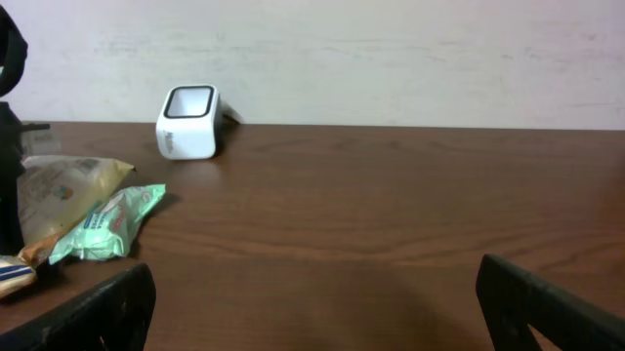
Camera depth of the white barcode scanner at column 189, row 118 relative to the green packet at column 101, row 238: farther.
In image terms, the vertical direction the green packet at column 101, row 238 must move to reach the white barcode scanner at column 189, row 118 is up.
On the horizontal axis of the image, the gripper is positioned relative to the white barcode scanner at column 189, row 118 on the right.
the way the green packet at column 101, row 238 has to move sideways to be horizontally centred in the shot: right.
